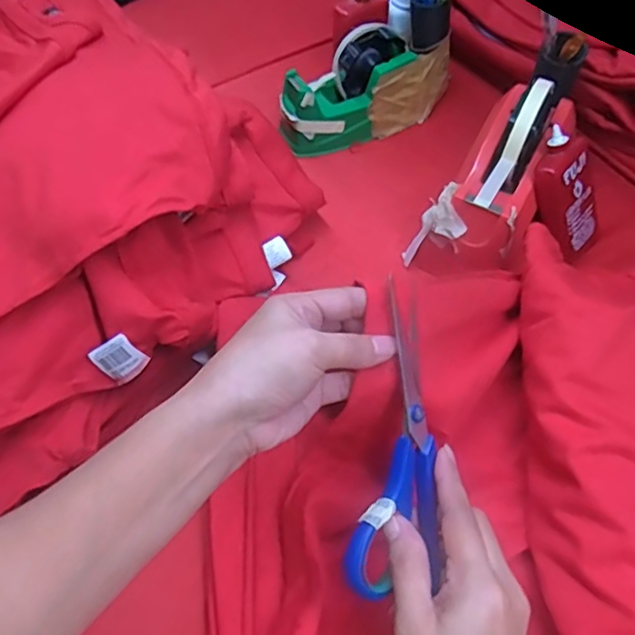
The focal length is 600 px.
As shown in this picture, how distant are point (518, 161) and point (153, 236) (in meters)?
0.31

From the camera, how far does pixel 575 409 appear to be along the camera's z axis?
368 mm

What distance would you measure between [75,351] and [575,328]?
33.9 centimetres

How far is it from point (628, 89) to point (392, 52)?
22.3 centimetres

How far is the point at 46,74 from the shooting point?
460 millimetres

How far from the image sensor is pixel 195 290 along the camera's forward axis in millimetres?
456

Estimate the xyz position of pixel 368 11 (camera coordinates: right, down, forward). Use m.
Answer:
(0.052, -0.308, 0.602)

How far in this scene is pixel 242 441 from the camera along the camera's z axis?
305mm

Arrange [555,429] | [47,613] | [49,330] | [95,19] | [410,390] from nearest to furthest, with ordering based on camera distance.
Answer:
[47,613], [410,390], [555,429], [49,330], [95,19]

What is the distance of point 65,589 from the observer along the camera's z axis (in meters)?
0.27

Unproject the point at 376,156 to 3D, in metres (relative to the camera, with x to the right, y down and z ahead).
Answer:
(0.062, -0.171, 0.633)

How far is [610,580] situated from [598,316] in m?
0.16

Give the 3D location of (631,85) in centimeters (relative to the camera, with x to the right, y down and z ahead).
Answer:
(27.5, -20.3, 52.3)

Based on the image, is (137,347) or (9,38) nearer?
(137,347)

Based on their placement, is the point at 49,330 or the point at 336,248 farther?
the point at 336,248

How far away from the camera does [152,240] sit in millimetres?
428

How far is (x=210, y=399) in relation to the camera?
0.968 ft

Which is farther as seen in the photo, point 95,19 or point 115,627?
point 95,19

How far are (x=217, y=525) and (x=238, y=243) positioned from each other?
0.22m

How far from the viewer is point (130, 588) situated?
0.40 metres

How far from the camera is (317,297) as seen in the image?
343 mm

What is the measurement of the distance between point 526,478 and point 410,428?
131 mm

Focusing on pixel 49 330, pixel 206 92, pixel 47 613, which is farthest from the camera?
pixel 206 92
